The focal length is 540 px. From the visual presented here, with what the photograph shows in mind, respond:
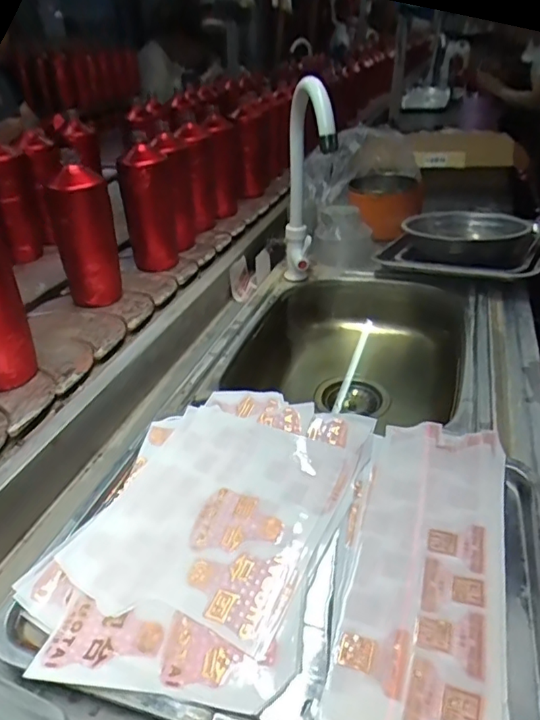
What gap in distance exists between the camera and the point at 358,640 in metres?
0.369

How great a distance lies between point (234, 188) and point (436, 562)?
0.911 metres

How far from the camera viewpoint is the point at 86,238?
0.749 meters

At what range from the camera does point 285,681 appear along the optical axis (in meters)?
0.349

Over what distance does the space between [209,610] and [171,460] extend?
0.543 feet

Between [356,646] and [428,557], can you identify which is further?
[428,557]

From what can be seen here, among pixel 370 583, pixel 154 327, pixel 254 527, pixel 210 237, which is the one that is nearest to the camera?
pixel 370 583

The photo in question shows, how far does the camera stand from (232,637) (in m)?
0.376

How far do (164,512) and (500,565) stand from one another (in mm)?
276

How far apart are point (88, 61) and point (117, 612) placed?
6.900 feet

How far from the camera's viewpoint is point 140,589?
410mm

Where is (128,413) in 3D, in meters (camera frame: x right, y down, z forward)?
(-0.171, 0.064, 0.653)

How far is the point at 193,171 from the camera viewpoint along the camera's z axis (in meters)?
1.000

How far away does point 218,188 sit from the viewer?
3.590 ft

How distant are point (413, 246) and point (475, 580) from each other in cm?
61.0

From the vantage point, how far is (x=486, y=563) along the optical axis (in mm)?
408

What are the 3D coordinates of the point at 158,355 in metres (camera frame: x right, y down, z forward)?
(-0.146, -0.006, 0.704)

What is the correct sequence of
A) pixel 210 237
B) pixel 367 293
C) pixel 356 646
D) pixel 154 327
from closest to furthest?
pixel 356 646 → pixel 154 327 → pixel 367 293 → pixel 210 237

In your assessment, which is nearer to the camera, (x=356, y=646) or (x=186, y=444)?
(x=356, y=646)

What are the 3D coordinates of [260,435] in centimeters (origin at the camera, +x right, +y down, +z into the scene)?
(-1.0, 7.7, 54.7)

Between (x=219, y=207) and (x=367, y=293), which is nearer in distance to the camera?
(x=367, y=293)

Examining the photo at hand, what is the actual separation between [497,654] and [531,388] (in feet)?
1.064

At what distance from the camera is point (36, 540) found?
1.679 ft
